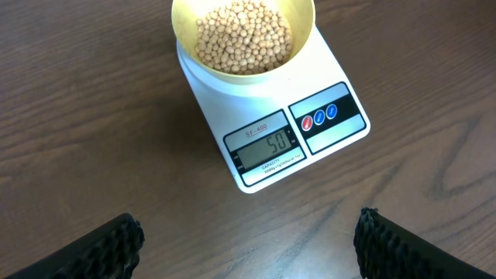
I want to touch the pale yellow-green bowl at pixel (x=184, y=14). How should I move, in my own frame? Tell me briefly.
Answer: Head 56 millimetres left, 74 millimetres up and 172 millimetres forward.
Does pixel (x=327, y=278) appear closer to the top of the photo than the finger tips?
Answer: No.
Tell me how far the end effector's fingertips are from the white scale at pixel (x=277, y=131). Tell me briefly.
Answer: Around 164 millimetres, I'd say.
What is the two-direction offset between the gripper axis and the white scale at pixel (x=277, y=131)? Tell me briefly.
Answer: You'd move 28 millimetres right and 31 millimetres down.
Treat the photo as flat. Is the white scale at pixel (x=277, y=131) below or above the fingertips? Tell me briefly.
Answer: In the photo, the white scale at pixel (x=277, y=131) is above the fingertips.
